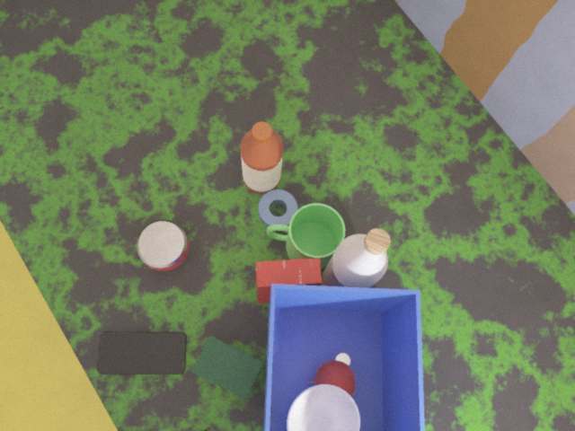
**depth of the bottle at (261, 158)**
33.4 inches

**Check which of the surface at (53, 99) and the surface at (341, 405) is farther from the camera.**
the surface at (53, 99)

**How far back from the lens is the phone at (142, 353)?**
35.1 inches

**the surface at (93, 77) vs the sponge at (227, 367), which is further away**
the surface at (93, 77)

**The surface at (392, 408) is how far from the camera?**
32.6 inches

**depth of the surface at (403, 359)**
30.5 inches

**Depth comparison between the surface at (369, 425) and the surface at (349, 262): which is farther?**
the surface at (369, 425)

